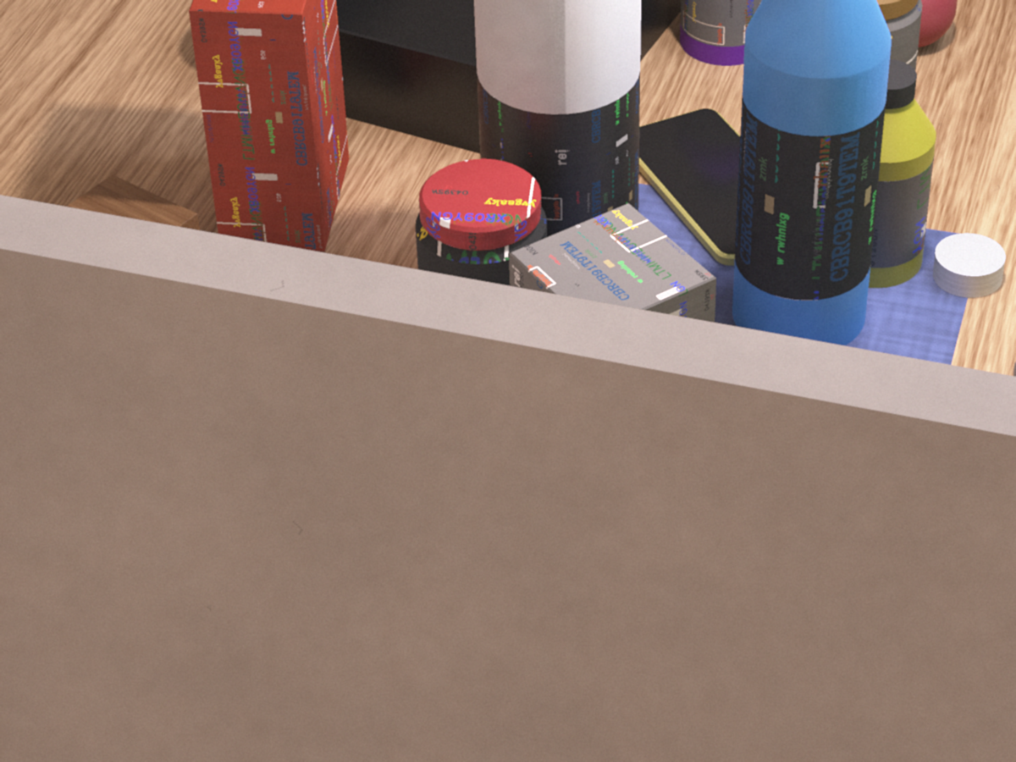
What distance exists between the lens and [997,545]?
546 millimetres

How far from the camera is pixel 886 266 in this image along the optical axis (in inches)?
54.06

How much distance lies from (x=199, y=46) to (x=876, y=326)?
16.28 inches

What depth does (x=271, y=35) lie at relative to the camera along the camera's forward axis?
52.19 inches

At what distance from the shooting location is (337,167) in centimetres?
145.2

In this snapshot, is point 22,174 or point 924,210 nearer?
point 924,210

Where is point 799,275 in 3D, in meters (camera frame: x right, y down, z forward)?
(0.159, -0.058, 1.303)

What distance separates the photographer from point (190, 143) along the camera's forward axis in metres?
1.512

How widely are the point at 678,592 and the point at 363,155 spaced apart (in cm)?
93.9

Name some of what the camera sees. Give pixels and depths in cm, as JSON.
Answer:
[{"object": "cap", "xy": [969, 265], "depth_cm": 137.2}]

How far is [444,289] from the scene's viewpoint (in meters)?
0.568

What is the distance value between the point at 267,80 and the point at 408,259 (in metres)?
0.142

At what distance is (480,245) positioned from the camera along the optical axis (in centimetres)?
121.7

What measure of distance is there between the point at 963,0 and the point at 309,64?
0.507 m

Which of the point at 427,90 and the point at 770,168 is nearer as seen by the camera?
the point at 770,168

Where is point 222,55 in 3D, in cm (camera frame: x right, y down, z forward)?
(-16.0, -18.2, 133.8)

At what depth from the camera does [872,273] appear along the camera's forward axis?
1.377m

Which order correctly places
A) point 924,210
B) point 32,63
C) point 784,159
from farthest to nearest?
point 32,63 → point 924,210 → point 784,159
